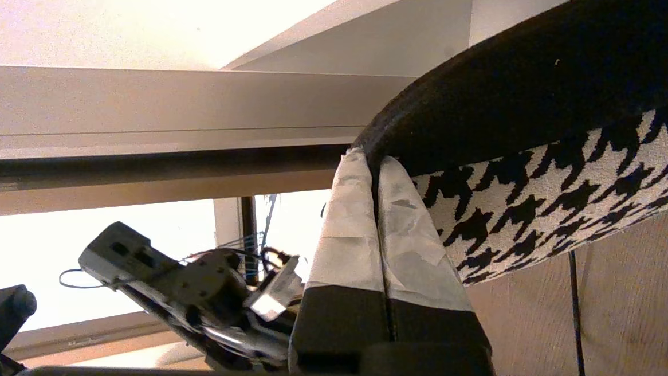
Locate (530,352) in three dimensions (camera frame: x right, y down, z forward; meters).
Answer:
(0.384, 0.321, 0.711)

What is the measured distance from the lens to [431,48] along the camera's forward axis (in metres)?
0.656

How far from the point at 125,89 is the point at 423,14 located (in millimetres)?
488

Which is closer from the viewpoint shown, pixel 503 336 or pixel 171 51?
pixel 171 51

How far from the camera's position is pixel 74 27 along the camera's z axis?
0.469 metres

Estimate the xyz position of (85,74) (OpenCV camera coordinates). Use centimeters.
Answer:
(-32.5, -14.9, 47.7)

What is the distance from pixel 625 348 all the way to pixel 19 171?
0.965 meters

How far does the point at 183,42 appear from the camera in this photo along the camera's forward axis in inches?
20.10

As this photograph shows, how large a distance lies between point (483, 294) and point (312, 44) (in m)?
0.639

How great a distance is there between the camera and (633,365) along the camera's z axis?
53.8cm

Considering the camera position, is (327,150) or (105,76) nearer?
(105,76)

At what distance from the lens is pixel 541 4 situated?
0.538 metres

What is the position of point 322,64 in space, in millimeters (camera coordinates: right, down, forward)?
(-19, -203, 601)

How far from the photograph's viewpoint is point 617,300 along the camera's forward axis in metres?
0.551

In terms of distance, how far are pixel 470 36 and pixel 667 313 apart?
0.526 metres

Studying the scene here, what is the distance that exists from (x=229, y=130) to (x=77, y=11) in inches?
9.42

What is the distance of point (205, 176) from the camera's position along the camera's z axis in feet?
2.186

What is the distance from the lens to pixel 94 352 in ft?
4.152

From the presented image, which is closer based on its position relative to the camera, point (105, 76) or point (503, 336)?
point (105, 76)

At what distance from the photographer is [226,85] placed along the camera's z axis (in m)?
0.546

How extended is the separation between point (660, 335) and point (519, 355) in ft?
0.914
